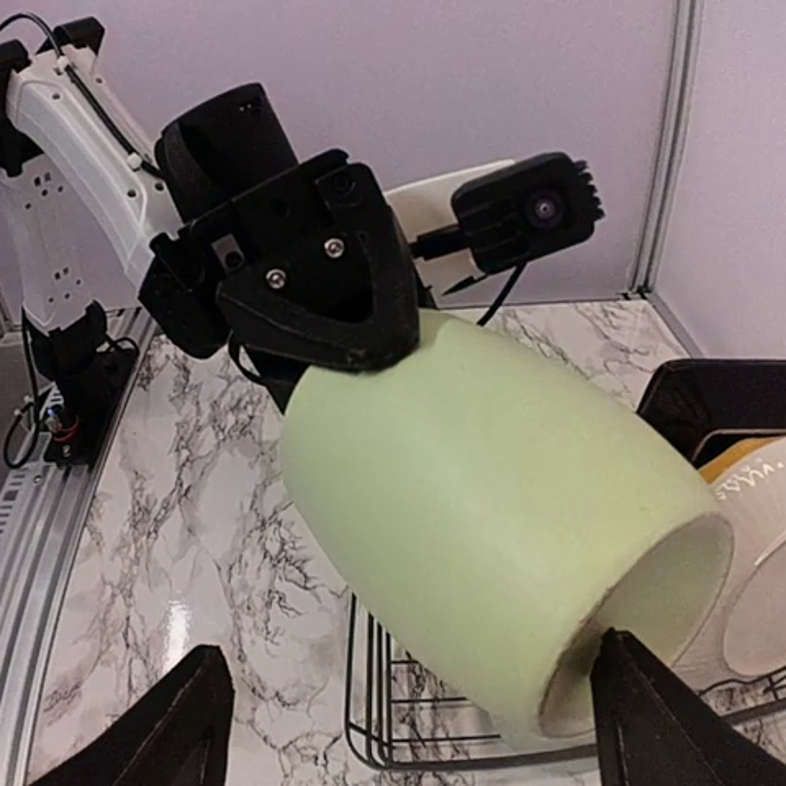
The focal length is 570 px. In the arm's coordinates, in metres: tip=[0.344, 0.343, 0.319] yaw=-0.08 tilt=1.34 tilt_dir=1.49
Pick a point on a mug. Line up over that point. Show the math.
Mug: pixel (496, 508)
Where the gripper would land: below the image
Error right in the image ≈ 0.014 m
Error up in the image ≈ 0.020 m
Image right, in the arm's axes = (cos(yaw), sin(yaw)) = (cos(-0.08), sin(-0.08)) = (0.997, -0.080)
Image up, in the arm's axes = (-sin(yaw), cos(yaw)) = (0.080, 0.997)
Move = error right * image right + error up * image up = 0.014 * (0.997, -0.080) + 0.020 * (0.080, 0.997) = (0.016, 0.019) m
New position = tip + move = (0.344, 0.343) + (0.016, 0.019) = (0.360, 0.362) m
Distance to move = sqrt(0.016^2 + 0.019^2) = 0.025 m
Lined up to begin with (within 0.02 m)? 0.025 >= 0.02, so no
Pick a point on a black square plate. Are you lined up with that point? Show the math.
Black square plate: pixel (767, 402)
Where the gripper would land: below the image
Error right in the image ≈ 0.222 m
Error up in the image ≈ 0.184 m
Image right, in the arm's axes = (cos(yaw), sin(yaw)) = (cos(-0.08), sin(-0.08)) = (0.997, -0.080)
Image up, in the arm's axes = (-sin(yaw), cos(yaw)) = (0.080, 0.997)
Move = error right * image right + error up * image up = 0.222 * (0.997, -0.080) + 0.184 * (0.080, 0.997) = (0.236, 0.166) m
New position = tip + move = (0.344, 0.343) + (0.236, 0.166) = (0.580, 0.509) m
Distance to move = sqrt(0.236^2 + 0.166^2) = 0.289 m
Lined up (within 0.02 m)? 0.289 >= 0.02, so no
